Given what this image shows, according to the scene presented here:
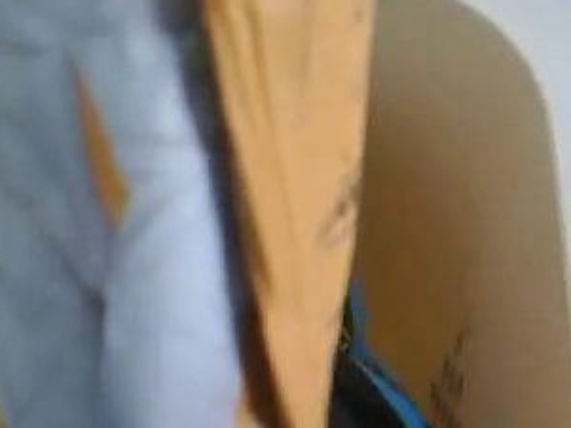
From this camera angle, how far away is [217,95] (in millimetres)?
63

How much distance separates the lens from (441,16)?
23.2cm

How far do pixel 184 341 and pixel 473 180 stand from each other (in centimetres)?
16.7

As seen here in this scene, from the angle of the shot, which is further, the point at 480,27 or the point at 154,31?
the point at 480,27

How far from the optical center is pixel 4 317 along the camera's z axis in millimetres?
68

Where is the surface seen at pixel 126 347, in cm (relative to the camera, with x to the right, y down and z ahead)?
(-1.1, 1.0, 6.7)

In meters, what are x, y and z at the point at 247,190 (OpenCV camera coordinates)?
(-0.003, -0.002, 0.065)

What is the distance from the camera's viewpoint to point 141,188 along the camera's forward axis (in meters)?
0.063

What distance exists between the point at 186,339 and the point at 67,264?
1.0 centimetres

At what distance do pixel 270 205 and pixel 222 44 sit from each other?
0.040ft

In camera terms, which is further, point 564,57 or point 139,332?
point 564,57

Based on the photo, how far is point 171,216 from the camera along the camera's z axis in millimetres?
64

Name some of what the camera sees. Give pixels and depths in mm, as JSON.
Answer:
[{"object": "bag", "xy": [129, 144], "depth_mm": 63}]

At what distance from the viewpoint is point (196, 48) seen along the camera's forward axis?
0.203 feet

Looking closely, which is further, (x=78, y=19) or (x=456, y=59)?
(x=456, y=59)

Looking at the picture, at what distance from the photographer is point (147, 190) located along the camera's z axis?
0.208 ft

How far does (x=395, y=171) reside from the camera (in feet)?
0.825
